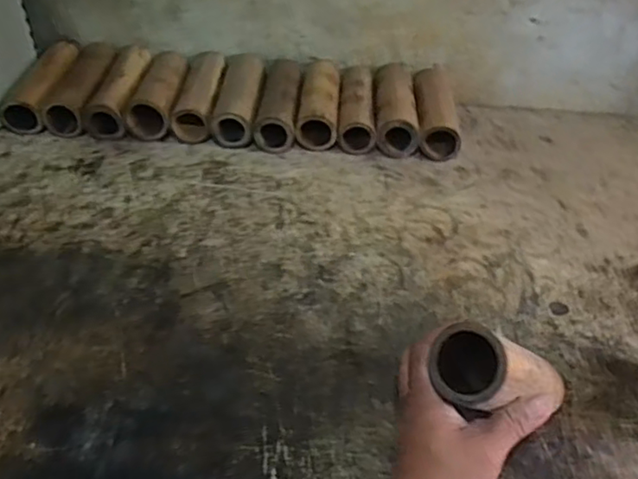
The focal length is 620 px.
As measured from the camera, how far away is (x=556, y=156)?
0.875 m

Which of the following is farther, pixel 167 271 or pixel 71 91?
pixel 71 91

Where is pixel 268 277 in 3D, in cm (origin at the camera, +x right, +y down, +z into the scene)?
(-5.4, 4.1, 67.0)

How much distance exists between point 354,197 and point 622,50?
47.8 cm

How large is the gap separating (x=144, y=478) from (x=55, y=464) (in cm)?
7.6

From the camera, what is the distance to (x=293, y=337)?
24.22 inches

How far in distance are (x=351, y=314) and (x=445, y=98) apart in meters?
0.397

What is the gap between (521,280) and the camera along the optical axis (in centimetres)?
67.7

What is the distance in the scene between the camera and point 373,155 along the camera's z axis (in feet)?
2.763

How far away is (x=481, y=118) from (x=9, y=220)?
667 mm

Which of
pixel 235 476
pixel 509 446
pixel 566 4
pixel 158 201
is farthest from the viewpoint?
pixel 566 4

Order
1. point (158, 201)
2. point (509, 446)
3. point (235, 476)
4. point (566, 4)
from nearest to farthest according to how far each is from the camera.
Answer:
point (509, 446) → point (235, 476) → point (158, 201) → point (566, 4)

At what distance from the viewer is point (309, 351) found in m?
0.604

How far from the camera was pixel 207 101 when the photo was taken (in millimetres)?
843

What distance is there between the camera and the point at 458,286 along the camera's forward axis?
2.200 feet

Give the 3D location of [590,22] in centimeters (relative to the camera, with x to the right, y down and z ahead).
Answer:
(38.7, -31.0, 88.9)

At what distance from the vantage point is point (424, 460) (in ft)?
1.341

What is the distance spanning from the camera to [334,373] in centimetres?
58.7

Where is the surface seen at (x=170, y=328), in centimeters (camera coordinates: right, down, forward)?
(-14.7, 8.8, 61.9)

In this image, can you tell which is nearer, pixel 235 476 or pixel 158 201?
pixel 235 476

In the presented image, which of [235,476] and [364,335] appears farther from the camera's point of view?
[364,335]

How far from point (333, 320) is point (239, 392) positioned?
0.122 meters

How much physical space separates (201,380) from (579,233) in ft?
1.556
